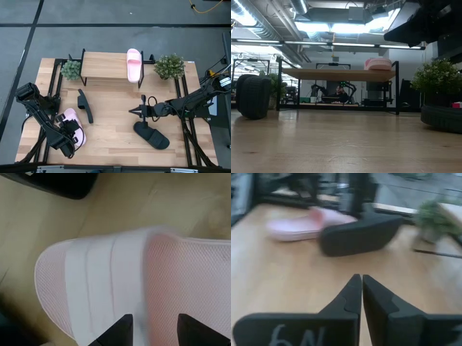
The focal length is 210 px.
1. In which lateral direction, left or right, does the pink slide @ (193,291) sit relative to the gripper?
right
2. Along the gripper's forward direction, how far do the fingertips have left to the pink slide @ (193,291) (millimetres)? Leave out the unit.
40
